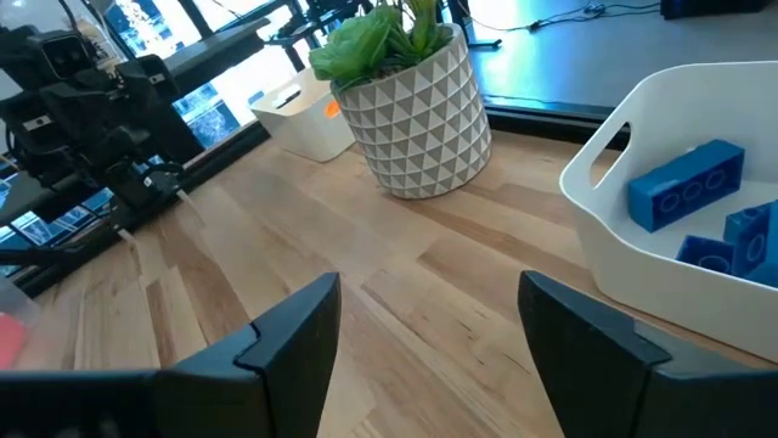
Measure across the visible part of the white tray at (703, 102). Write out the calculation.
True span ≈ 15.6 cm
Edge pixels: (669, 69), (669, 320)
Span in the image = 320 − 69 = 251 px
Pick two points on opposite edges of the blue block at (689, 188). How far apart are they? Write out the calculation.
True span ≈ 3.6 cm
Edge pixels: (675, 158), (699, 207)
Span in the image = √((699 − 675)² + (207 − 158)²) = 55 px
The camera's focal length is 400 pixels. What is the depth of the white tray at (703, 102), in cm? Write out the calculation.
Distance from the camera = focal length × true span ÷ span in the image = 400 × 15.6 ÷ 251 = 24.9 cm
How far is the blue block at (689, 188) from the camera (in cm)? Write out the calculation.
Distance from the camera = focal length × true span ÷ span in the image = 400 × 3.6 ÷ 55 = 26.2 cm
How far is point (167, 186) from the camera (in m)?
0.67
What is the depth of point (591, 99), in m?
2.03
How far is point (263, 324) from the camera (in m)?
0.07
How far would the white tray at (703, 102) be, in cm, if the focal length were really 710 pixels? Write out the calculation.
Distance from the camera = focal length × true span ÷ span in the image = 710 × 15.6 ÷ 251 = 44.1 cm
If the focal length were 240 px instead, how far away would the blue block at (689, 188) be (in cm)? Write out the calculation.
Distance from the camera = focal length × true span ÷ span in the image = 240 × 3.6 ÷ 55 = 15.7 cm
